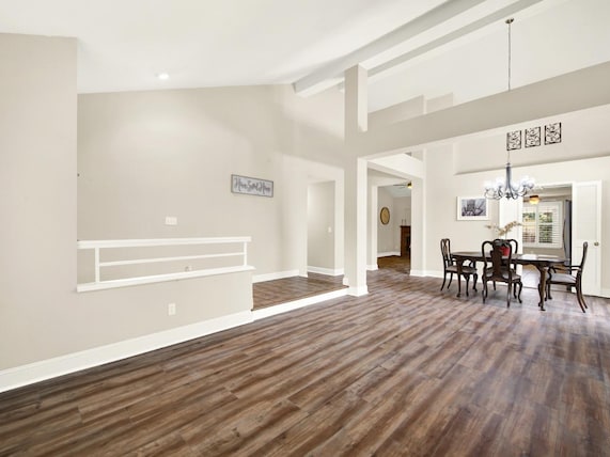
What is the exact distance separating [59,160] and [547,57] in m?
7.11

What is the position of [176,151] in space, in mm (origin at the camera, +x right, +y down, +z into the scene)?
(-2036, -1232, 4426)

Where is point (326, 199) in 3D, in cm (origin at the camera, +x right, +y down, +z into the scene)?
(53, -73, 687)

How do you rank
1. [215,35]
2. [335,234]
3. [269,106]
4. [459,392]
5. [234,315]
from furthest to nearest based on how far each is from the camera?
1. [335,234]
2. [269,106]
3. [234,315]
4. [215,35]
5. [459,392]

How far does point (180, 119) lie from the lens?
4.44m

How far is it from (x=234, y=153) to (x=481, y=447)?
497cm

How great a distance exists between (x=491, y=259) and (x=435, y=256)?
7.84 feet

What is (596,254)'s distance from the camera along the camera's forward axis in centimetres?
519

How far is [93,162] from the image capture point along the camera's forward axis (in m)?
3.73

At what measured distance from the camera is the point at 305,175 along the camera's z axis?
20.6 feet

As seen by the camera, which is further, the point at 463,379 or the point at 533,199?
the point at 533,199

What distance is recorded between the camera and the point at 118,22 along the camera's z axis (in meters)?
2.26

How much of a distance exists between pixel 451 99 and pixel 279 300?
248 inches

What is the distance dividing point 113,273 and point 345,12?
4552mm

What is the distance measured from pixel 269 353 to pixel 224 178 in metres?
3.25

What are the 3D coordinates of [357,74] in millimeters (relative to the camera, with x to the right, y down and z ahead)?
(918, -2705, 4846)

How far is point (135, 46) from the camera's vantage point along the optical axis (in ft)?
8.60

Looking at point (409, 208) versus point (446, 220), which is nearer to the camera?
point (446, 220)

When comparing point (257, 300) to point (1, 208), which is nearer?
point (1, 208)

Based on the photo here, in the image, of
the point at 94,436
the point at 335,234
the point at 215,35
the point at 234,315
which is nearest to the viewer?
the point at 94,436

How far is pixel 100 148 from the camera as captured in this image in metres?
3.78

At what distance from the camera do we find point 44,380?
7.57 ft

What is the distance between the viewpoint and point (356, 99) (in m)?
4.92
